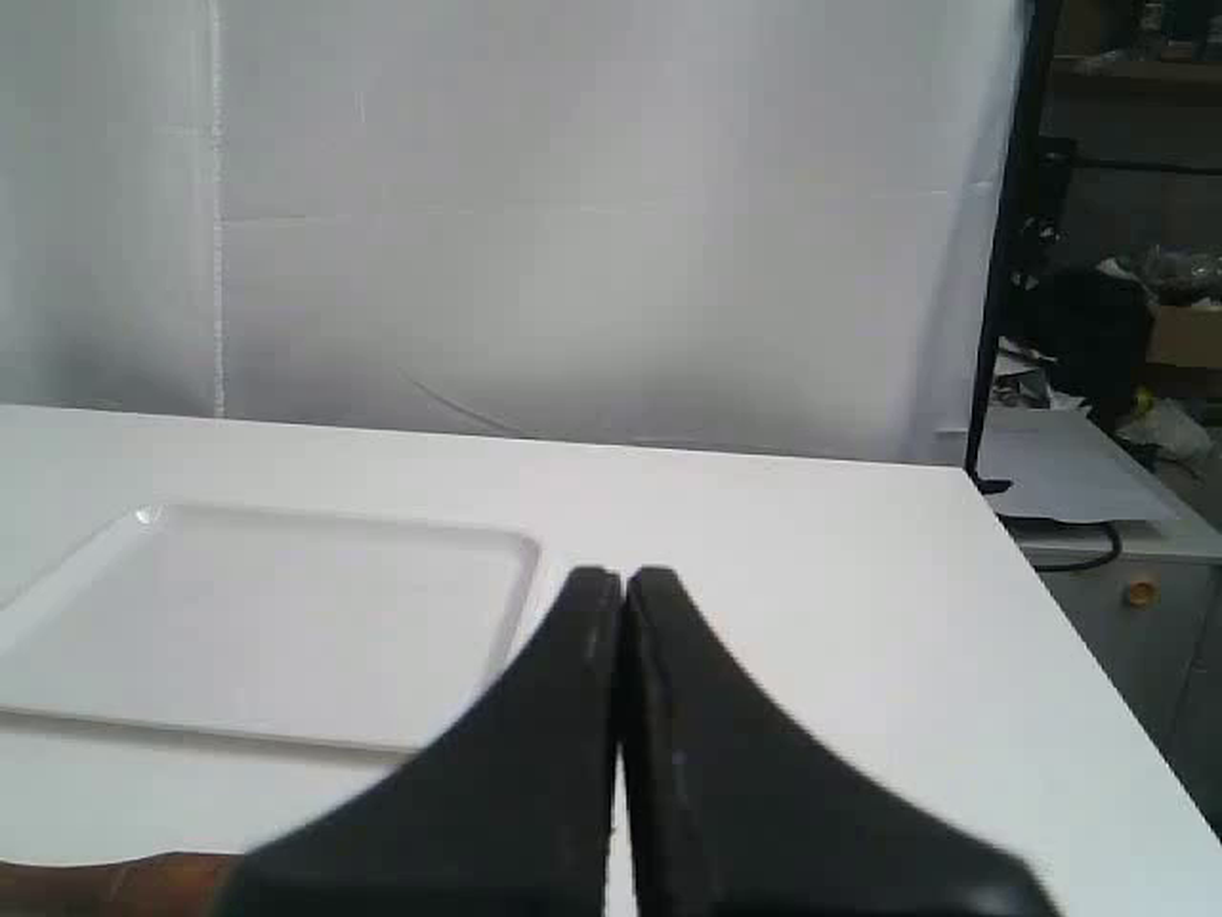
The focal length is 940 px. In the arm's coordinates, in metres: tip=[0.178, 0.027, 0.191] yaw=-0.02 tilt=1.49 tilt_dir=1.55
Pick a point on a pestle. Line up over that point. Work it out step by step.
Pestle: at (115, 885)
Going straight down, the gripper lands: below the picture
Error right in the picture ≈ -0.153 m
Error up in the picture ≈ 0.125 m
Picture right, in the arm's axes = (cos(yaw), sin(yaw)) = (cos(-0.02), sin(-0.02)) = (1.000, -0.020)
Picture up, in the arm's axes = (-sin(yaw), cos(yaw)) = (0.020, 1.000)
Move = error right · picture right + error up · picture up = -0.153 · (1.000, -0.020) + 0.125 · (0.020, 1.000) = (-0.150, 0.128) m
Target = tip + move = (0.178, 0.027) + (-0.150, 0.128) = (0.028, 0.155) m
Distance to move = √((-0.150)² + 0.128²) = 0.197 m
Lined up to begin with (within 0.02 m)? 0.197 ≥ 0.02, so no
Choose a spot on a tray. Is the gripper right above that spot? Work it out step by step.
Tray: at (268, 623)
Going straight down, the gripper lands: below the picture
Error right in the picture ≈ -0.162 m
Error up in the picture ≈ 0.306 m
Picture right, in the arm's axes = (cos(yaw), sin(yaw)) = (cos(-0.02), sin(-0.02)) = (1.000, -0.020)
Picture up, in the arm's axes = (-sin(yaw), cos(yaw)) = (0.020, 1.000)
Move = error right · picture right + error up · picture up = -0.162 · (1.000, -0.020) + 0.306 · (0.020, 1.000) = (-0.156, 0.309) m
Target = tip + move = (0.178, 0.027) + (-0.156, 0.309) = (0.022, 0.336) m
Distance to move = √((-0.156)² + 0.309²) = 0.346 m
Lined up (within 0.02 m)? 0.346 ≥ 0.02, so no
